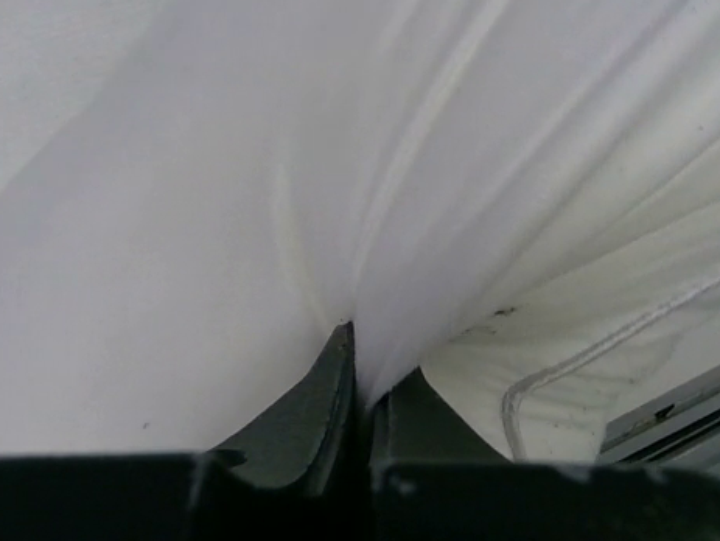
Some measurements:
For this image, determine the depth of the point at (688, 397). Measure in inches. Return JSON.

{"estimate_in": 15.9}

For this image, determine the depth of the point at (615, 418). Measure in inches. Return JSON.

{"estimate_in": 15.6}

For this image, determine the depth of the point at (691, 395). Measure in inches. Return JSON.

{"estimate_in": 15.9}

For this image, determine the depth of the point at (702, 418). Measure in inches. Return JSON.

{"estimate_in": 16.1}

